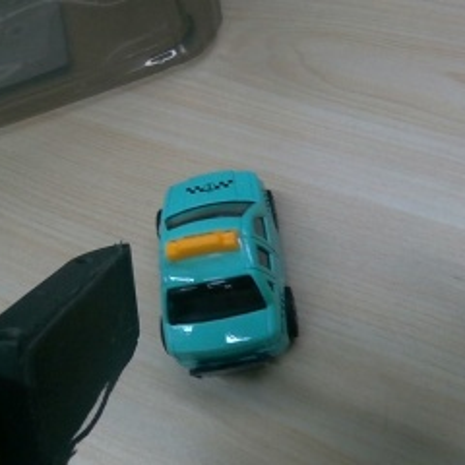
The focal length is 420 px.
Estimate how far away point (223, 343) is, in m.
0.116
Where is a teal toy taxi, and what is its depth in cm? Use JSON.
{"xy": [227, 305], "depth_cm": 11.7}
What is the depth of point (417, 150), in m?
0.164
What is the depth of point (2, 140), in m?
0.190
